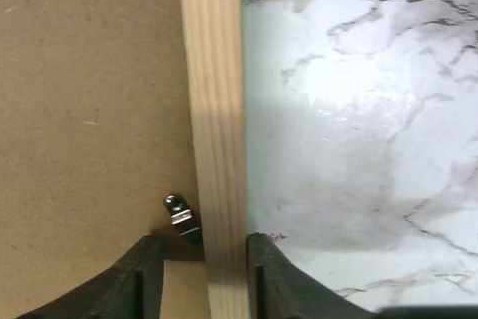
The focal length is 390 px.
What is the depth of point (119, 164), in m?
0.141
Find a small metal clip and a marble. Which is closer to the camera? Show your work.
Small metal clip: at (186, 224), depth ≈ 14.7 cm
Marble: at (391, 59), depth ≈ 12.1 cm
Compare the depths: 12.1 < 14.7
Closer: marble
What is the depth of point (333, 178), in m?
0.144
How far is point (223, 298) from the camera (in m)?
0.155
